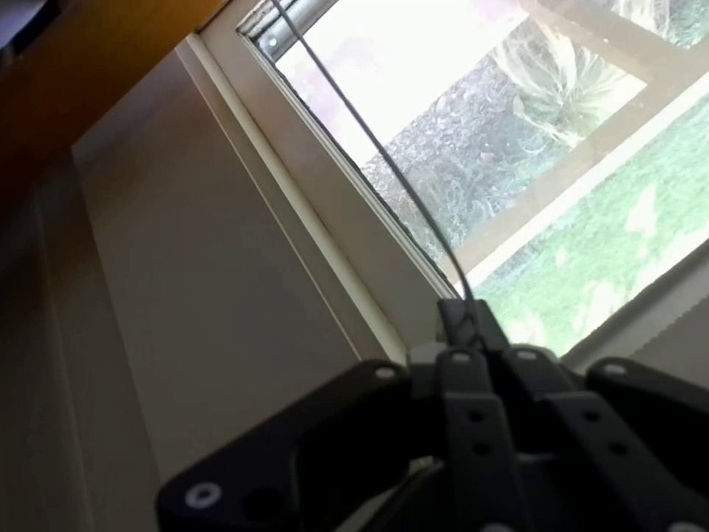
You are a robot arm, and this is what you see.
Query: Say the depth of pixel (7,412). No need to be exact.
Result: ~0.45 m
Query: Which is nearest the camera out of pixel (140,93) and pixel (413,251)?
Result: pixel (413,251)
Query: What is the distance between pixel (7,412) and pixel (29,142), measured point to point? No need to be exact.
Result: ~0.22 m
Query: depth check: pixel (8,73) vs pixel (303,343), which is farther
Result: pixel (8,73)
